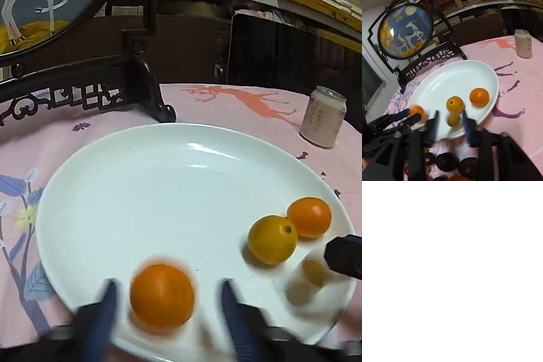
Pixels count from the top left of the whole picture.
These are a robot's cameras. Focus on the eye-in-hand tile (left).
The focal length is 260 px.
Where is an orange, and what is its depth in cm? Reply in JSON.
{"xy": [162, 298], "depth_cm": 12.1}
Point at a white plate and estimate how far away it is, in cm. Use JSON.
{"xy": [167, 186], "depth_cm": 24.6}
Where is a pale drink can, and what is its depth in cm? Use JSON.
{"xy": [323, 121], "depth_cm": 32.8}
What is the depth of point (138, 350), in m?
0.109
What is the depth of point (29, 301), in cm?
15.3
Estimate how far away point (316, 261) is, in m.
0.153
